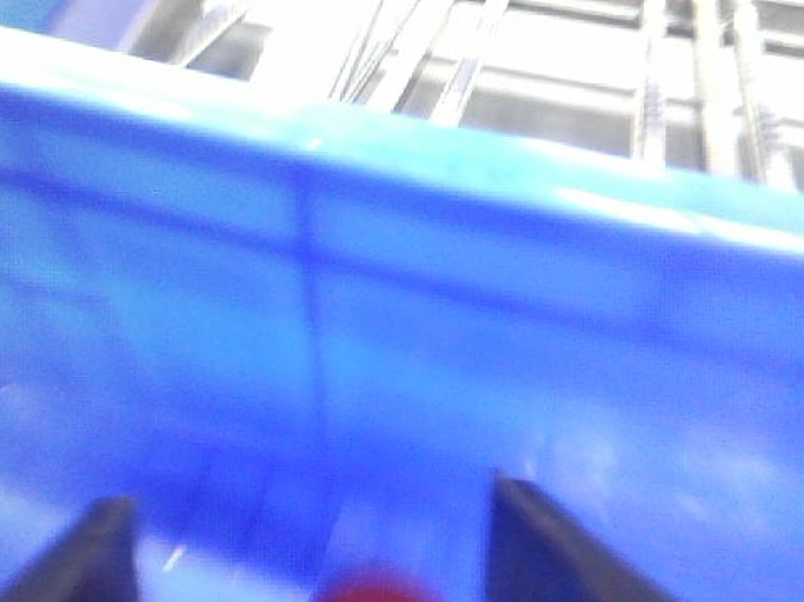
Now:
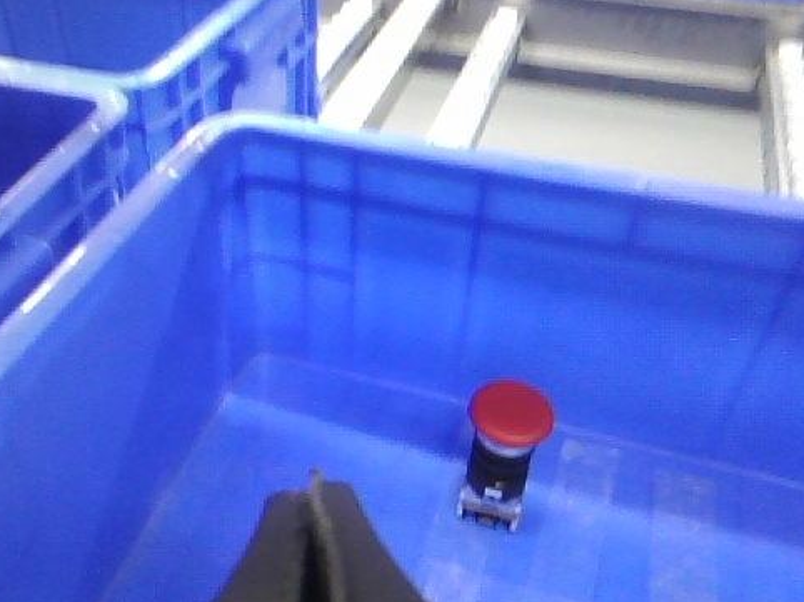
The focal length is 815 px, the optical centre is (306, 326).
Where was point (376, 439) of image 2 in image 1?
[185, 560]
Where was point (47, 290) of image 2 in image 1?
out of view
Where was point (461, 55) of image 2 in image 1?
out of view
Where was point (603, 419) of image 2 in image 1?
hidden
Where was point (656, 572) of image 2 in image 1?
out of view
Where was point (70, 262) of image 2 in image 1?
out of view
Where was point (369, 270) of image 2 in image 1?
[126, 301]
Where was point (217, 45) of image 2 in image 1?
out of view
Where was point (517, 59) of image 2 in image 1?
out of view
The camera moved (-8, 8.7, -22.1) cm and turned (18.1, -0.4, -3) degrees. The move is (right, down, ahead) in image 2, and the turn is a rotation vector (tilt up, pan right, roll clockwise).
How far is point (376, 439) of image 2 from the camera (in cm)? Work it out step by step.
In image 1: (185, 560)
Lens distortion: small
Corrected for the turn = (185, 560) rotated by (-18.1, 0.4, 3) degrees = (151, 869)
Disparity in y = 869 - 439 = 430 px
Pixels from centre = 869 - 326 = 543 px
Depth = (focal length * move down - pixels from centre * move ahead) / disparity = (815 * 8.7 - 543 * (-22.1)) / 430 = (7090.5 - (-12000.3)) / 430 = 19090.8 / 430 = 44.4 cm
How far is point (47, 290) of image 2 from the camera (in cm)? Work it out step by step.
In image 1: out of view, so can't triangulate
Depth: about 30.8 cm
